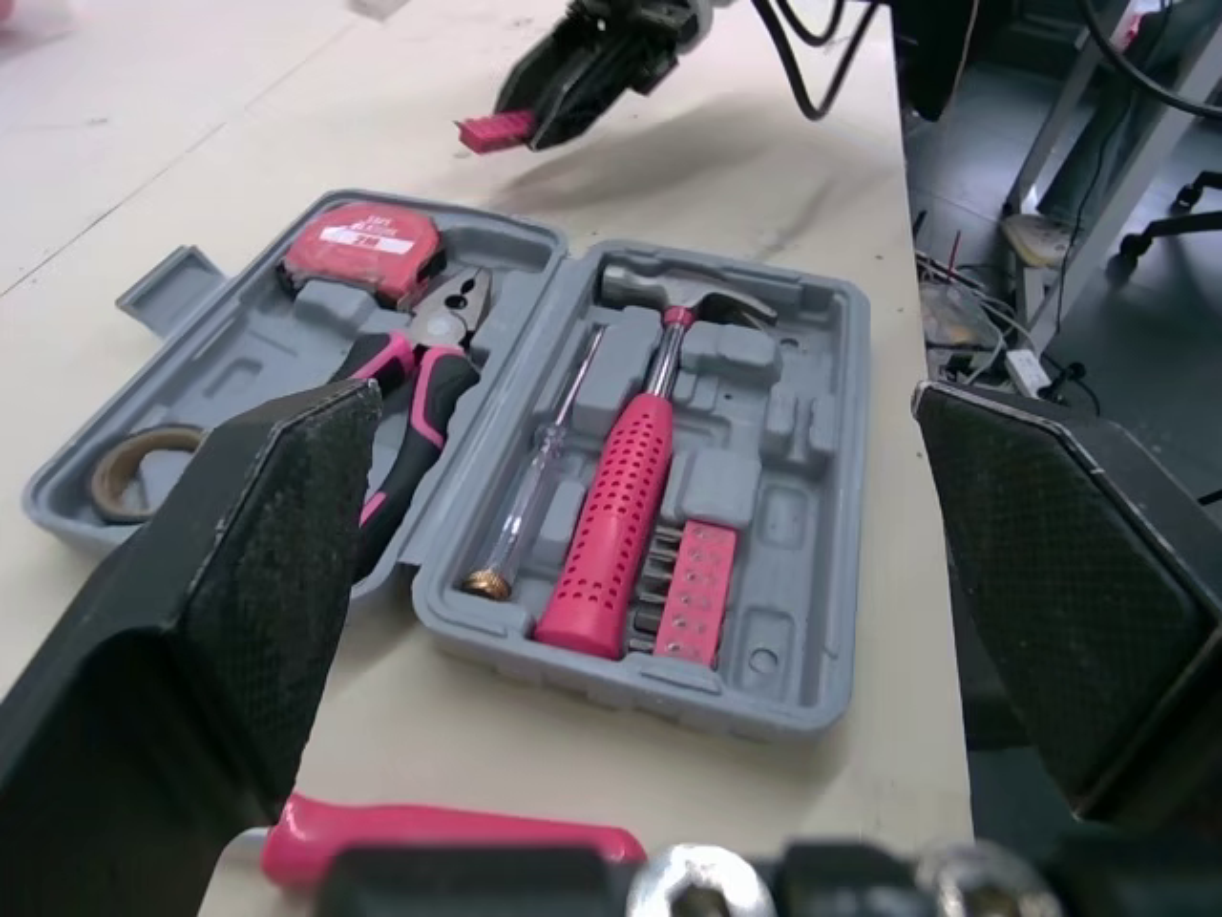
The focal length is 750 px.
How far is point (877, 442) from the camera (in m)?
0.273
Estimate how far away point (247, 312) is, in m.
0.294
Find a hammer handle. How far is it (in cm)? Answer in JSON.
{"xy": [583, 619], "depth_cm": 19.8}
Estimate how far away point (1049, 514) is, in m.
0.070
